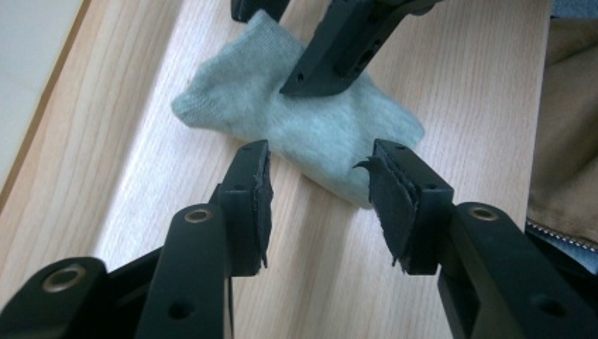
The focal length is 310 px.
Where along the depth axis is the spot at pixel (474, 175), counting from the camera?
Answer: 135 millimeters
What depth would a depth sensor at the camera report for the spot at pixel (175, 239)?
Answer: 66 millimeters
How far from the spot at pixel (44, 123) is the folded grey sock located at (296, 130)?
Answer: 114 millimeters
ok so the folded grey sock located at (296, 130) and the spot at pixel (440, 157), which one is further away from the camera in this shot
Answer: the spot at pixel (440, 157)
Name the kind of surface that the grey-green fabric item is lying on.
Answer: light wood-grain surface
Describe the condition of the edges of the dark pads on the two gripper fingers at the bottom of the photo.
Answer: torn and frayed
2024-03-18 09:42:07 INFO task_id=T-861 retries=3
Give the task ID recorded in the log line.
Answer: T-861
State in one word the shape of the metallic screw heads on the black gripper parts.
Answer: round
